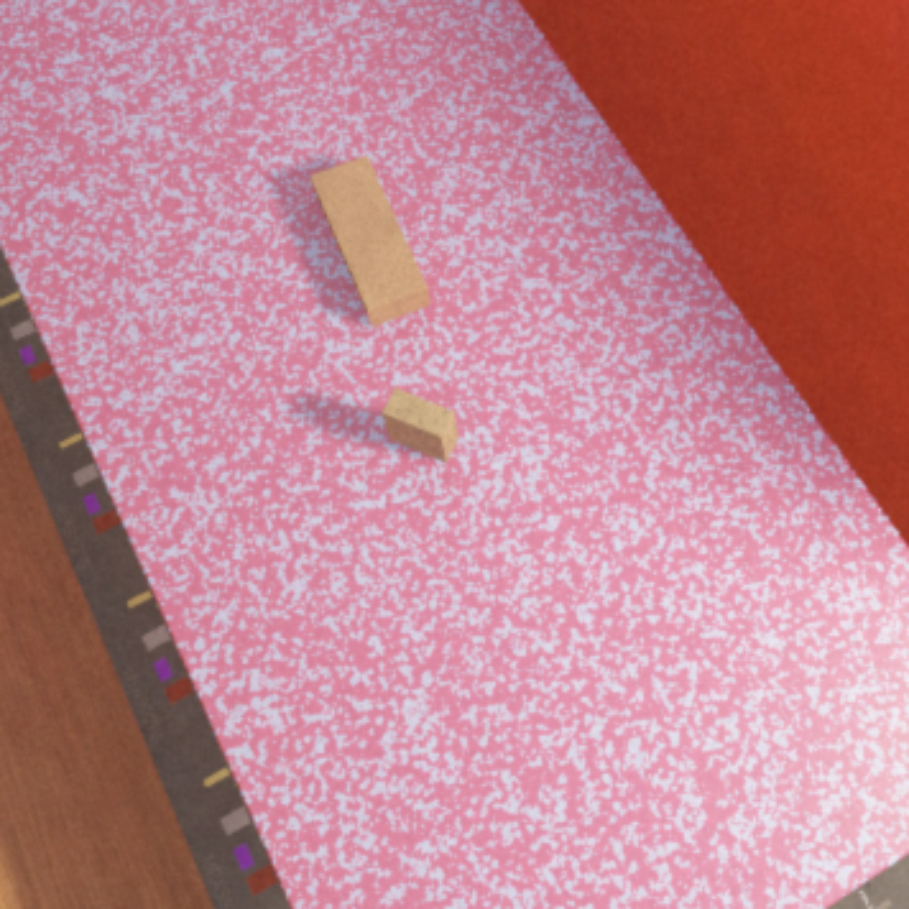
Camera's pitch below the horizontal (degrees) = 71
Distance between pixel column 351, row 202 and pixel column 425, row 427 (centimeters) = 24.1
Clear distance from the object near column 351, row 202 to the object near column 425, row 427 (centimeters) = 8.9
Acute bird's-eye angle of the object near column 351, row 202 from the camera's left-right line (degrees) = 68
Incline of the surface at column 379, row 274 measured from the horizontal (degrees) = 0
